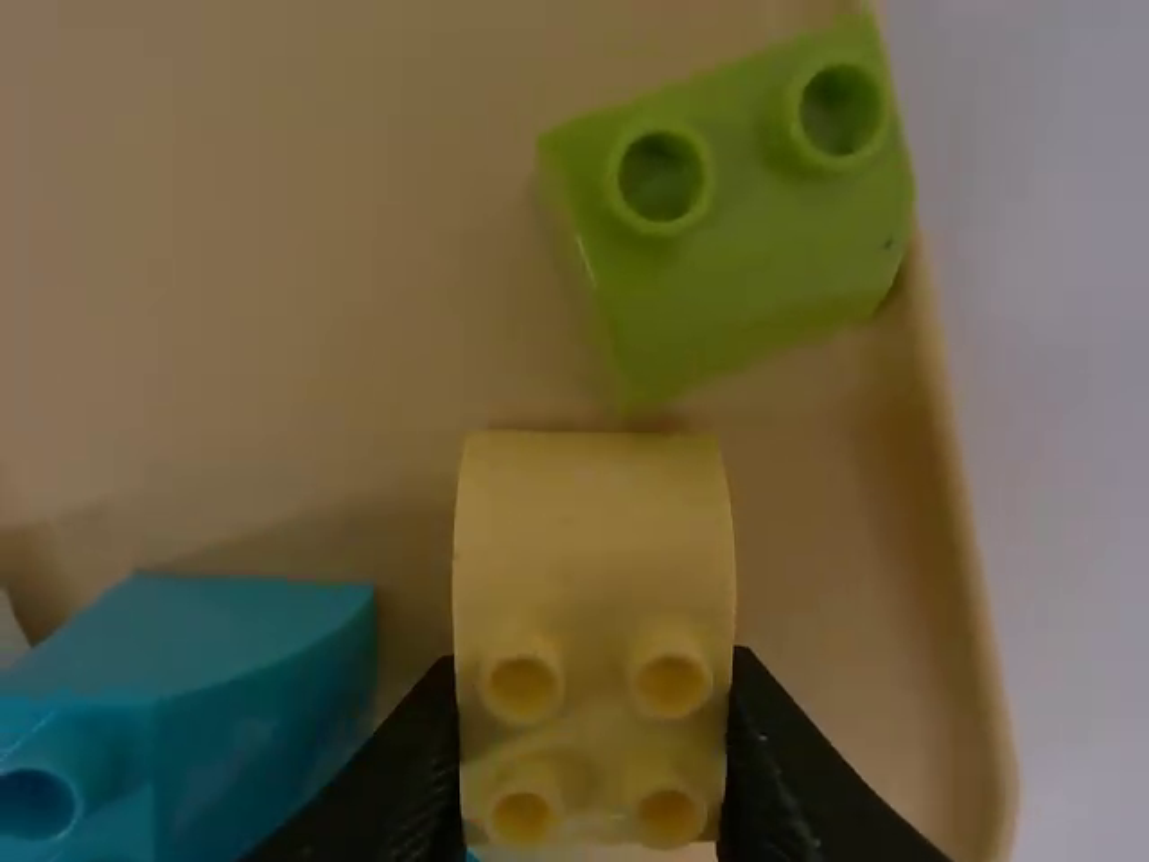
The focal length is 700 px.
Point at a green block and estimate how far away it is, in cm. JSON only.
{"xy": [736, 216], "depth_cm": 6.7}
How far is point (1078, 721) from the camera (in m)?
0.118
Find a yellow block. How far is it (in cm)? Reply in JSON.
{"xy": [593, 541], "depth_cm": 7.8}
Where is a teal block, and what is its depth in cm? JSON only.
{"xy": [236, 690], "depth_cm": 6.9}
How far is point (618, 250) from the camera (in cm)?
6.6
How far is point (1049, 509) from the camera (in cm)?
11.0
